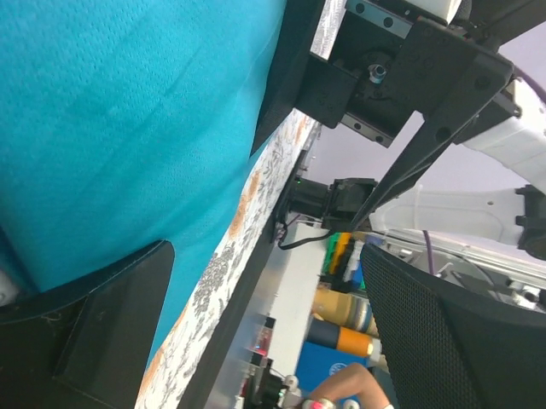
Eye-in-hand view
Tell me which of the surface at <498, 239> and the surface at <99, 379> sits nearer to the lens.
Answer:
It's the surface at <99, 379>.
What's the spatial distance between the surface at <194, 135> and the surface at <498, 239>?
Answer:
Roughly 46.2 cm.
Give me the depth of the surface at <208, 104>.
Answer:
I'd say 14.2 cm.
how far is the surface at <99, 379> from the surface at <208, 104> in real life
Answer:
Roughly 10.6 cm in a straight line.
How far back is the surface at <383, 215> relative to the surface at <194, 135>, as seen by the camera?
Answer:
Roughly 36.7 cm.
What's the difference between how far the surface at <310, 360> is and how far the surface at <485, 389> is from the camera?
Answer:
Something like 249.2 cm.
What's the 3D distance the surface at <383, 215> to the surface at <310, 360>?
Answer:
About 236.0 cm.
